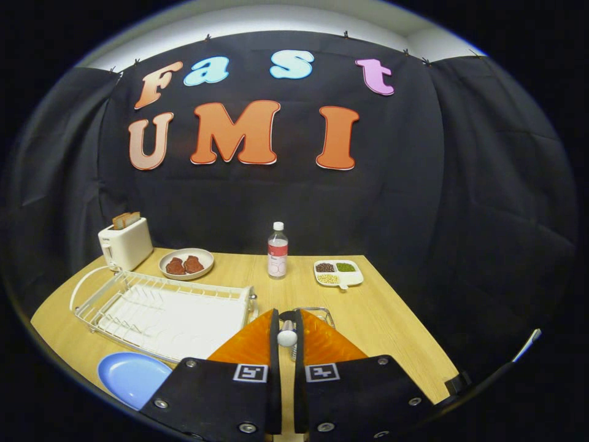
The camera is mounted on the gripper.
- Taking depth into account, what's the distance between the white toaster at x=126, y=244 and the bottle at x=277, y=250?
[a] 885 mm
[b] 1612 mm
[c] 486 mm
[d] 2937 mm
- c
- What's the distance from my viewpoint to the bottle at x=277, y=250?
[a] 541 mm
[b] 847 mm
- a
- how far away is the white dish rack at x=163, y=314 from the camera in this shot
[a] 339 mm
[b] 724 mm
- a
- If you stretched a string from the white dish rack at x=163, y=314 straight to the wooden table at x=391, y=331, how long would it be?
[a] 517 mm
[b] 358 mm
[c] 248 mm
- a
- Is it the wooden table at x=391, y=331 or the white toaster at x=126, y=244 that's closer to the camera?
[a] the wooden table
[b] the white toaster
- a
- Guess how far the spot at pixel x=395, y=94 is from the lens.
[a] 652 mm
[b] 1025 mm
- a
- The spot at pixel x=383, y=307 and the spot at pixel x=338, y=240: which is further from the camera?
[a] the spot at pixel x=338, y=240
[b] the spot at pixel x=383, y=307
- a
